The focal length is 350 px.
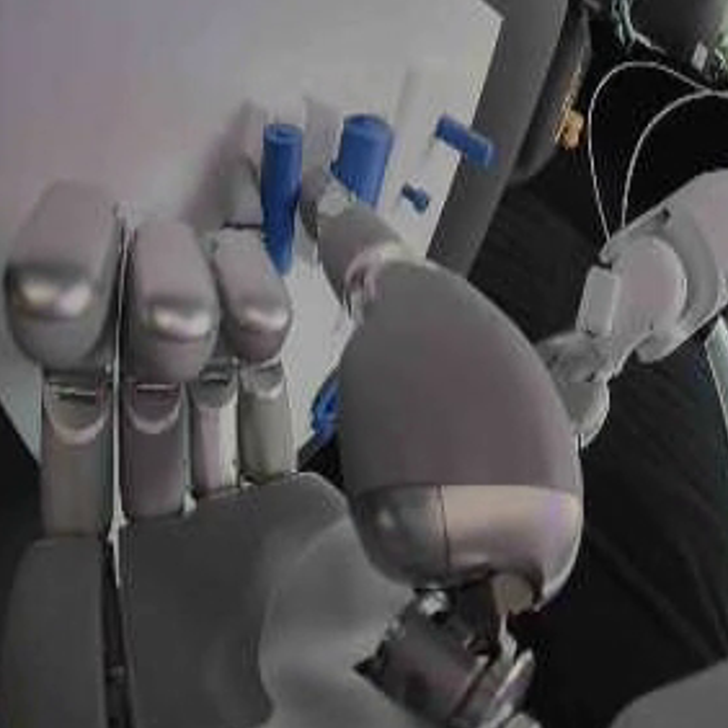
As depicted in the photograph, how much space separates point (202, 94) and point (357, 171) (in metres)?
0.069

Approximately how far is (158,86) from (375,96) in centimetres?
11.8

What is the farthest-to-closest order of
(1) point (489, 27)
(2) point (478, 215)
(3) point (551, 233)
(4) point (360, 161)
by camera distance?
(3) point (551, 233) > (2) point (478, 215) > (1) point (489, 27) > (4) point (360, 161)

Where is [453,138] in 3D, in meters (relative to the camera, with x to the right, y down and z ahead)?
(0.067, -0.122, 0.218)

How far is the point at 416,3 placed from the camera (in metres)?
0.143

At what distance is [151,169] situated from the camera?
8.8cm

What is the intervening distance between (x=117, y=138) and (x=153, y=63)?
21mm

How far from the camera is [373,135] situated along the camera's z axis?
0.129m

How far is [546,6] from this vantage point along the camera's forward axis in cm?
33.9

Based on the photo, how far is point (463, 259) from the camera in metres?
0.624

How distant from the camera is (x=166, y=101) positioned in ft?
0.260

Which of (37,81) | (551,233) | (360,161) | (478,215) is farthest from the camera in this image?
(551,233)

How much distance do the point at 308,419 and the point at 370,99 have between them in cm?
25.6

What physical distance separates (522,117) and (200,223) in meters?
0.576

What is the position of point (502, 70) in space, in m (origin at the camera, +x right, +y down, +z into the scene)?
(0.163, -0.241, 0.309)

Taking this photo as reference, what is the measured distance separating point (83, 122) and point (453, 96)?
25.0 centimetres

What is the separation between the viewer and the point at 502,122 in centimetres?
40.1

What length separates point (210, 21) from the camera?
0.075m

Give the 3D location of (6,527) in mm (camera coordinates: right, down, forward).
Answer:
(-169, 79, 108)

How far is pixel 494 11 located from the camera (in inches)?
8.79

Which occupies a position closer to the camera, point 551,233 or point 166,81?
point 166,81

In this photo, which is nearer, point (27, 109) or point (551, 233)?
point (27, 109)

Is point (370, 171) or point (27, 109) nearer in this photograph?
point (27, 109)
